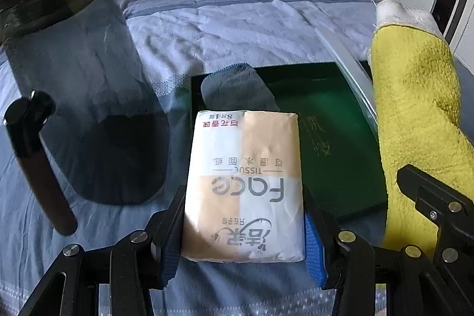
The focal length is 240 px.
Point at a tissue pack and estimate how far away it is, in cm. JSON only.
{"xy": [245, 184], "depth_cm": 9.4}
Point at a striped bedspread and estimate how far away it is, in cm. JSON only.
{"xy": [223, 33], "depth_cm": 44.1}
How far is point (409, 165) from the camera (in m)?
0.11
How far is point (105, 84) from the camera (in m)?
0.14
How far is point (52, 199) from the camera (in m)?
0.12
